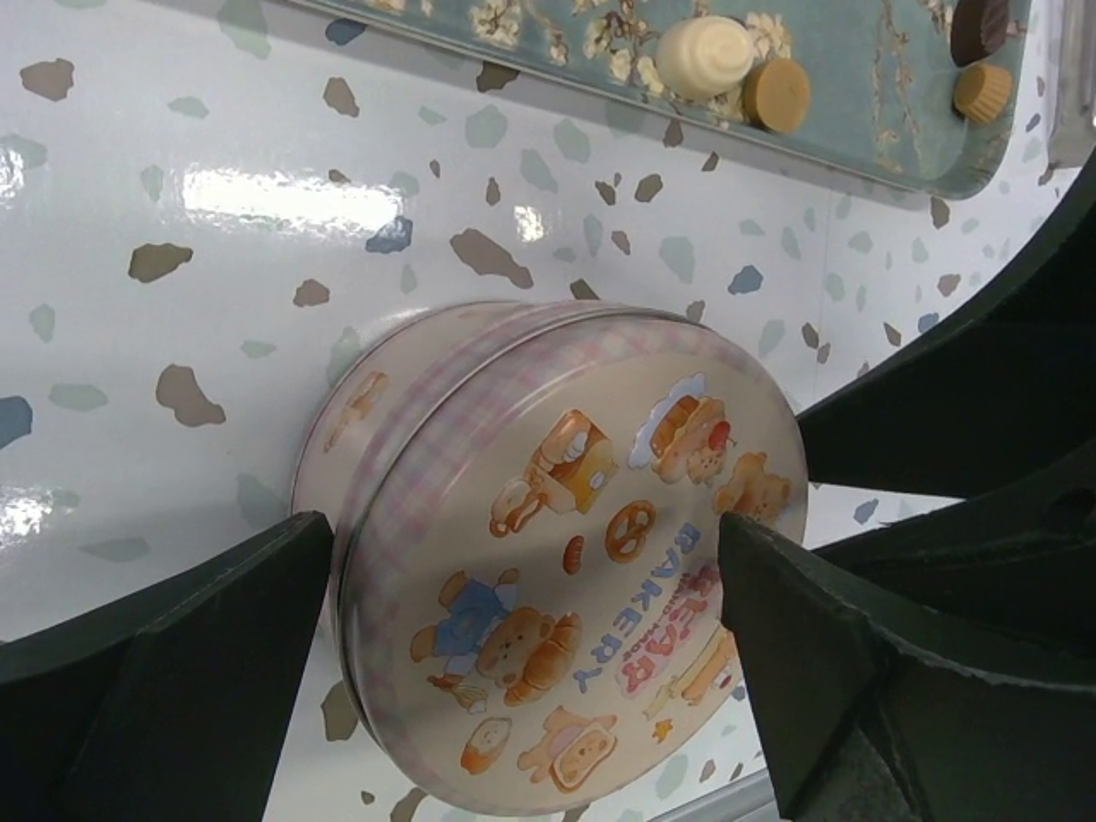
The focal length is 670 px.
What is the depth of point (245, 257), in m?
0.179
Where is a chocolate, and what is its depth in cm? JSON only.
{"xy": [976, 35], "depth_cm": 30.6}
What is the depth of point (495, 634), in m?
0.143
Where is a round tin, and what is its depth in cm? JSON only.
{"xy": [523, 470], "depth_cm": 13.6}
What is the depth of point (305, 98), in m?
0.181
